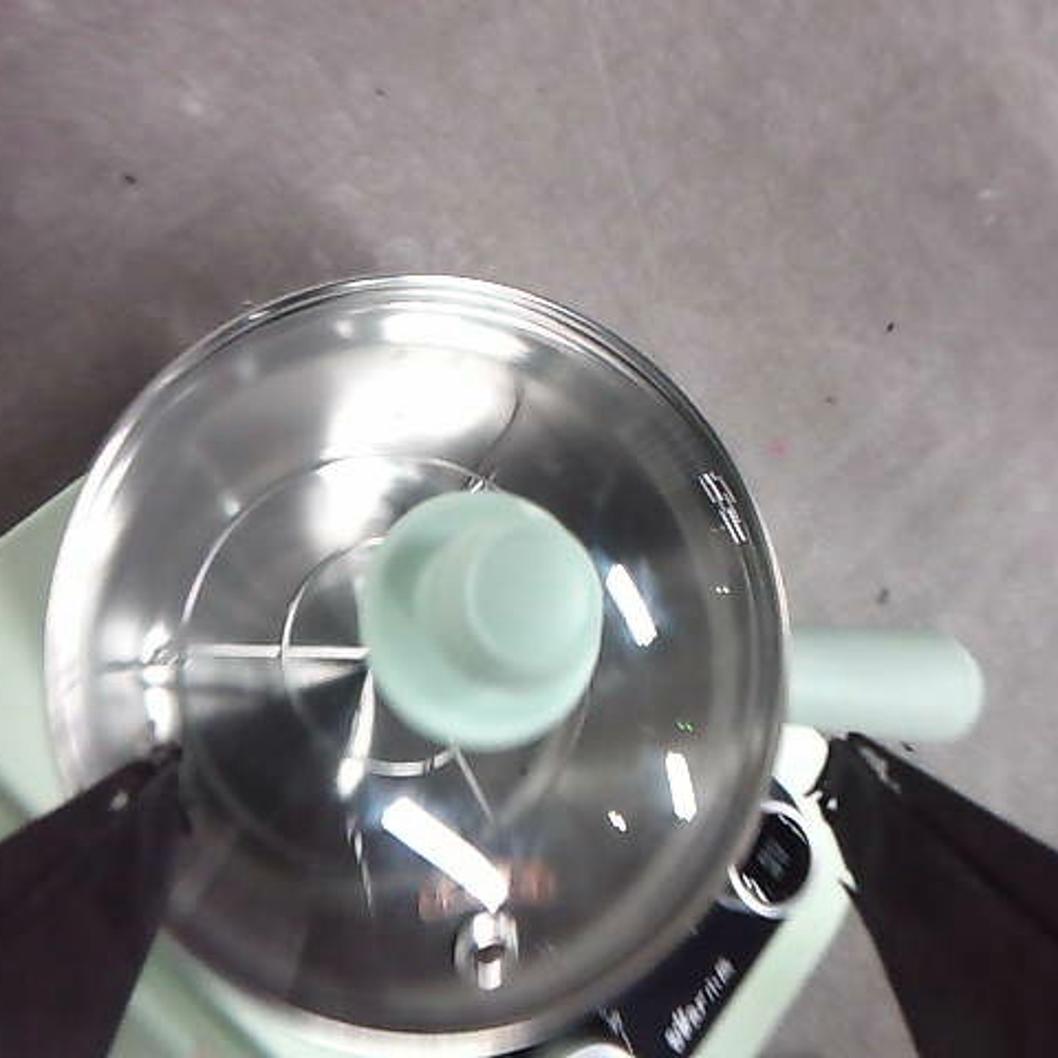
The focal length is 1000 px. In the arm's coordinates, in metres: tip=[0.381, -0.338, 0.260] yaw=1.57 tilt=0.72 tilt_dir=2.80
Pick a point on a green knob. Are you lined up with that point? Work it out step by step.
Green knob: pixel (479, 616)
Where the gripper would land if lowered straight down: (393, 804)
Gap right in the picture ≈ 0.005 m
Gap up in the picture ≈ 0.028 m
Picture right, in the arm's axes = (cos(yaw), sin(yaw)) = (cos(1.57), sin(1.57)) = (0.001, 1.000)
Picture up, in the arm's axes = (-sin(yaw), cos(yaw)) = (-1.000, 0.001)
Move = gap right × picture right + gap up × picture up = 0.005 × (0.001, 1.000) + 0.028 × (-1.000, 0.001) = (-0.028, 0.005) m
Target = tip + move = (0.381, -0.338) + (-0.028, 0.005) = (0.353, -0.333) m
Length of the move = √((-0.028)² + 0.005²) = 0.028 m
Lined up (within 0.02 m)? 0.028 ≥ 0.02, so no
